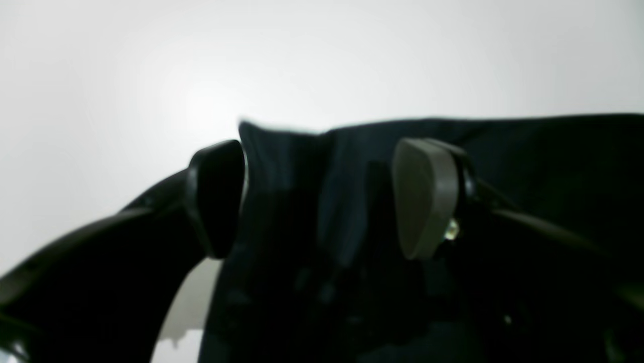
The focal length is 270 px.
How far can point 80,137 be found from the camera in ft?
0.482

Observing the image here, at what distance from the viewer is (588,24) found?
17.3 centimetres

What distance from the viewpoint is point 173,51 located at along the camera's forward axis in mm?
157

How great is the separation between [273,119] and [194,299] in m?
0.103

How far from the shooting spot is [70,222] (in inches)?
5.54

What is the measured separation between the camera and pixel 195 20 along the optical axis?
0.161m

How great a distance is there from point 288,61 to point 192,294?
0.451ft

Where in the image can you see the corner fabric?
[303, 166]

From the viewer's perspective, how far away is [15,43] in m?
0.154

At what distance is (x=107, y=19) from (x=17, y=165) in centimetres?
9.6

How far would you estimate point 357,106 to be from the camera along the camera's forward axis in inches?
6.20

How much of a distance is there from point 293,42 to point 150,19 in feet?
0.279

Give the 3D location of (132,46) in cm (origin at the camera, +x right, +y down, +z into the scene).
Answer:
(-11.3, -8.0, 15.7)

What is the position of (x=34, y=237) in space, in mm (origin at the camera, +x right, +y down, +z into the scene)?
(-151, 28, 139)

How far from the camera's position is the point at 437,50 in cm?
16.5
